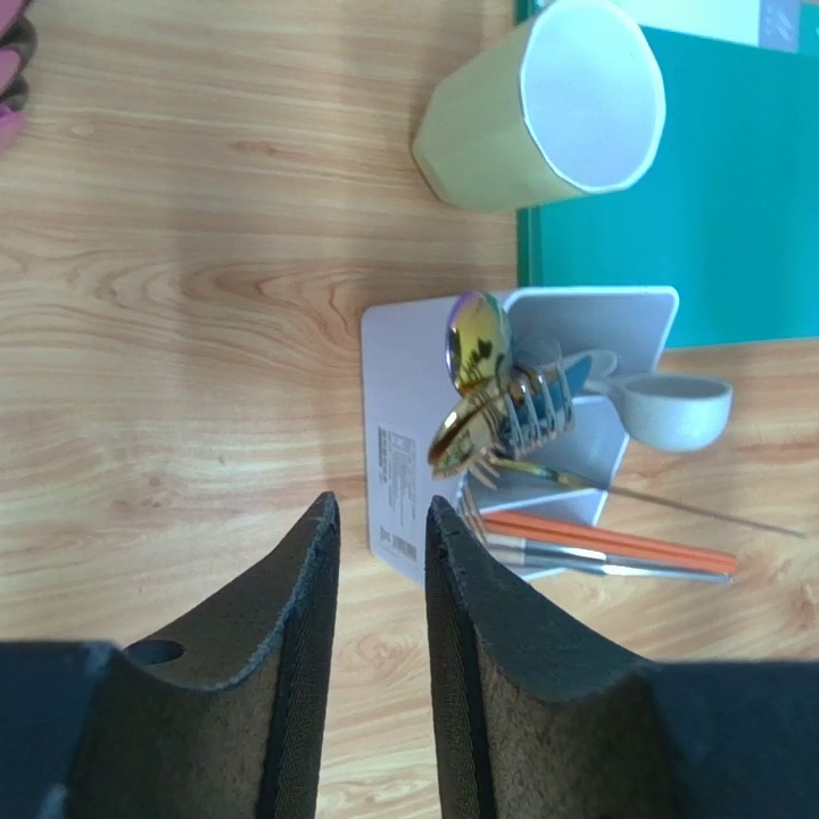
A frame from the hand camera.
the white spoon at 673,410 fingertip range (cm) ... 19
